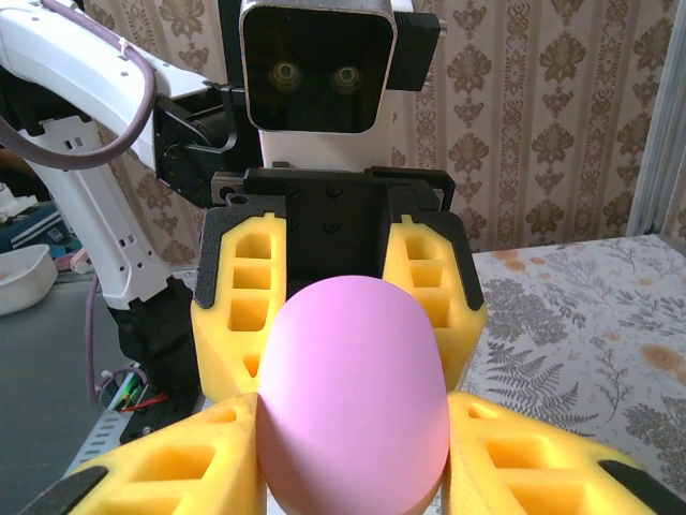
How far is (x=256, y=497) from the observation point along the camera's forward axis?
0.075m

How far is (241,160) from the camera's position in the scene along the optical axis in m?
0.238

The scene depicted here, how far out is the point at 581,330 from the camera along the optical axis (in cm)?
53.4

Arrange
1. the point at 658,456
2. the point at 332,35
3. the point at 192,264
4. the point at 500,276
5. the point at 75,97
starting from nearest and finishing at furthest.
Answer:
the point at 332,35 < the point at 75,97 < the point at 658,456 < the point at 500,276 < the point at 192,264

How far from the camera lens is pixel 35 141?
0.364 meters

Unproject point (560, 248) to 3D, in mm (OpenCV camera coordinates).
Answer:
(365, -15, 709)

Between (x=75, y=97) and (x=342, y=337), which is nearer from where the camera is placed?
(x=342, y=337)

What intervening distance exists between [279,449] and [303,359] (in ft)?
0.059

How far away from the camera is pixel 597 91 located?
0.665 metres

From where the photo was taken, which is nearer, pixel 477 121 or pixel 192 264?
pixel 477 121

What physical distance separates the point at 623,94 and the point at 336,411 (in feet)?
2.597

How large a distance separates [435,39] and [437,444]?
0.113 metres

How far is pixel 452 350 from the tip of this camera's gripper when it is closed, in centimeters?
4.0

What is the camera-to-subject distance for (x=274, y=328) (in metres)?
0.097

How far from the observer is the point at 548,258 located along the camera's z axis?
688mm

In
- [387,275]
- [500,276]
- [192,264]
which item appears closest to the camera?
[387,275]

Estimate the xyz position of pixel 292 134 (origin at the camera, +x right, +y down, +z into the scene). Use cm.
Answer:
(-2.0, -4.5, 15.5)

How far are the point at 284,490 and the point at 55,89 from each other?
0.368 m

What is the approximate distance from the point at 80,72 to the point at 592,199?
0.788 metres

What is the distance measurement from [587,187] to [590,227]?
85 millimetres

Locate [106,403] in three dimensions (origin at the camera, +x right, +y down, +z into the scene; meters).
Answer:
(-0.310, 0.190, 0.536)

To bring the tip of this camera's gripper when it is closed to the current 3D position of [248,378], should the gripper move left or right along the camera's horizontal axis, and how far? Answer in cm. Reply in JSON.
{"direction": "left", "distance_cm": 2.5}

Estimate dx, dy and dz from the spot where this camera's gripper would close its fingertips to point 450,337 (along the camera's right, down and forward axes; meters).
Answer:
(0.029, -0.013, 0.026)

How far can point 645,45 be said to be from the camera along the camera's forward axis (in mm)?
631

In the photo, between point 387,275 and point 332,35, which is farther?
point 387,275

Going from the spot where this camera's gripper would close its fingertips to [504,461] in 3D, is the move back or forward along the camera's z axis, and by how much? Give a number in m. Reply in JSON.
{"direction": "back", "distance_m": 0.021}

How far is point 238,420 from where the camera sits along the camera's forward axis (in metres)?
0.079
